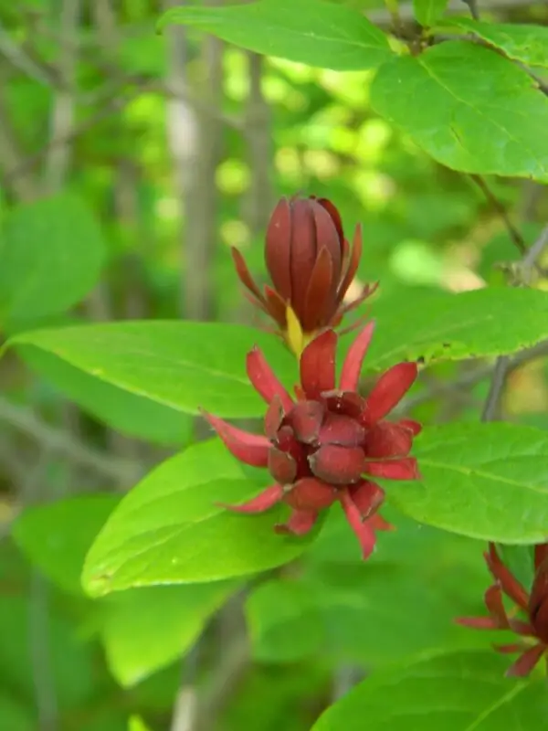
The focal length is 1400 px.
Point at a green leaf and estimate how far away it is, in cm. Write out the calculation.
Location: (169, 362)
Edges: (13, 340), (295, 373)
Span in the image = √((295 − 13)² + (373 − 340)²) = 284 px
Actual span ≈ 5.9 cm
Distance = focal length × actual span / span in the image = 1400 × 5.9 / 284 = 29.1 cm
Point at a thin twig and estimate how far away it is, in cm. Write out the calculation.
Location: (501, 214)
Edges: (474, 174), (526, 252)
Span in the image = √((526 − 474)² + (252 − 174)²) = 94 px
Actual span ≈ 2.2 cm
Distance = focal length × actual span / span in the image = 1400 × 2.2 / 94 = 32.8 cm
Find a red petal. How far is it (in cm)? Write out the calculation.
Location: (303, 249)
Edges: (299, 321), (308, 198)
Span in the image = √((308 − 299)² + (321 − 198)²) = 123 px
Actual span ≈ 2.4 cm
Distance = focal length × actual span / span in the image = 1400 × 2.4 / 123 = 27.3 cm
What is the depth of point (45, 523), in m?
0.432
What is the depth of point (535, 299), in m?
0.279
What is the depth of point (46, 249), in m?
0.427
